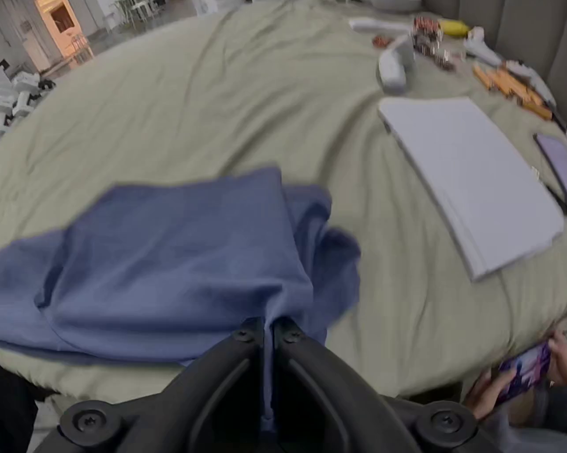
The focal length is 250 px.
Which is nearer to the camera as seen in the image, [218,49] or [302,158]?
[302,158]

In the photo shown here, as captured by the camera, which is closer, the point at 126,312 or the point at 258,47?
the point at 126,312

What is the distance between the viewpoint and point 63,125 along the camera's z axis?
0.37 meters

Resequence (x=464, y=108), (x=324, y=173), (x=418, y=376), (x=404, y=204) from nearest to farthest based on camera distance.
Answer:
(x=418, y=376) → (x=404, y=204) → (x=324, y=173) → (x=464, y=108)

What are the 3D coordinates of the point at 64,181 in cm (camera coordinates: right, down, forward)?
(-31.5, -6.3, 26.5)

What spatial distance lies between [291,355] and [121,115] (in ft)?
1.42

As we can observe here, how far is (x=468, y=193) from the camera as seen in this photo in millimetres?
186

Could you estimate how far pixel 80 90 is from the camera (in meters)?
0.48

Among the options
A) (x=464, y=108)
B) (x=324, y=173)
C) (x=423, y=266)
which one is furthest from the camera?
(x=464, y=108)

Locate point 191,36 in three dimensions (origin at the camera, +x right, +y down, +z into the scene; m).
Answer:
(-0.239, -0.508, 0.512)

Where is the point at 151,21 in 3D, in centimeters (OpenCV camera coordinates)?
(-242.9, -386.0, 320.4)

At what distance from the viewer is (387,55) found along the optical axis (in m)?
0.29

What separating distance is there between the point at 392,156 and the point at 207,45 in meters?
0.48

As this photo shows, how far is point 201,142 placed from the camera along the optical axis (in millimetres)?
259

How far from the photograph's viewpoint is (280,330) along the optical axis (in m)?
0.09

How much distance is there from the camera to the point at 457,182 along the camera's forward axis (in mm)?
194

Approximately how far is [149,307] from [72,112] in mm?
566

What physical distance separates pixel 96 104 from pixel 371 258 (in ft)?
1.85

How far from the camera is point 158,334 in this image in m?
0.14

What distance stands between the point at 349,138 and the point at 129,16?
6.47 meters

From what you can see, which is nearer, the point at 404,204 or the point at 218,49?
the point at 404,204

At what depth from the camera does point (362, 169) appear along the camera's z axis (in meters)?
0.22

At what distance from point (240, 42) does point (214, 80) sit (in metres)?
0.17
